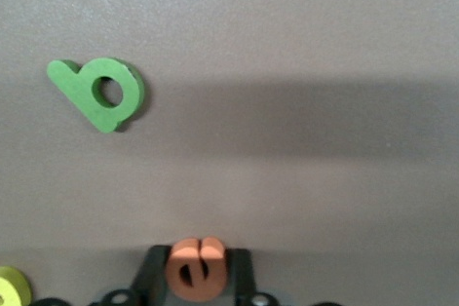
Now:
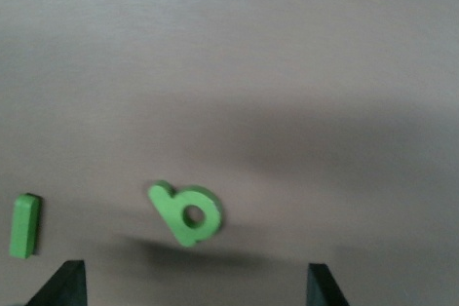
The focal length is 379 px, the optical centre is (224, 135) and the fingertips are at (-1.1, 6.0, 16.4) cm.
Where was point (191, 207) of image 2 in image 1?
[103, 80]
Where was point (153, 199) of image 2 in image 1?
[54, 78]
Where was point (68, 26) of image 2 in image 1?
out of view
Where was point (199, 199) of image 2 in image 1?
[111, 68]
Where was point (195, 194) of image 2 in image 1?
[105, 62]
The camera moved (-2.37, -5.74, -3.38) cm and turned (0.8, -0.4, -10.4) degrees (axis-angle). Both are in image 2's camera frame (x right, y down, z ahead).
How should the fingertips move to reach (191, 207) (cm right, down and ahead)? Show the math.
In image 1: (103, 80)
Lens distortion: small
Without the rotation = (103, 80) rotated by (-0.8, 0.4, 10.4) degrees = (118, 65)
Disparity in y = 65 - 207 = -142 px
Pixels from centre = 65 - 135 = -70 px
Depth = (focal length × move down - pixels from centre × move ahead) / disparity = (379 × (-5.74) - (-70) × (-3.38)) / (-142) = (-2175.46 - 236.6) / (-142) = -2412.06 / (-142) = 17.0 cm
Right of the camera = (x - centre x) × depth / focal length = (191 - 224) × 17.0 / 379 = -1.5 cm
Down from the camera = (y - centre y) × depth / focal length = (207 - 135) × 17.0 / 379 = 3.2 cm
Offset = (right, down, depth) - fingertips = (-1.5, 3.2, 17.0) - (-1.1, 6.0, 16.4) = (-0.4, -2.8, 0.6) cm
Between the fingers? no
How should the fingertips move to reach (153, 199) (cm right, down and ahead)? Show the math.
In image 1: (54, 78)
Lens distortion: small
Without the rotation = (54, 78) rotated by (-0.8, 0.4, 10.4) degrees = (70, 54)
Disparity in y = 54 - 199 = -145 px
Pixels from centre = 54 - 135 = -81 px
Depth = (focal length × move down - pixels from centre × move ahead) / disparity = (379 × (-5.74) - (-81) × (-3.38)) / (-145) = (-2175.46 - 273.78) / (-145) = -2449.24 / (-145) = 16.9 cm
Right of the camera = (x - centre x) × depth / focal length = (153 - 224) × 16.9 / 379 = -3.2 cm
Down from the camera = (y - centre y) × depth / focal length = (199 - 135) × 16.9 / 379 = 2.9 cm
Offset = (right, down, depth) - fingertips = (-3.2, 2.9, 16.9) - (-1.1, 6.0, 16.4) = (-2.1, -3.1, 0.5) cm
Between the fingers? no
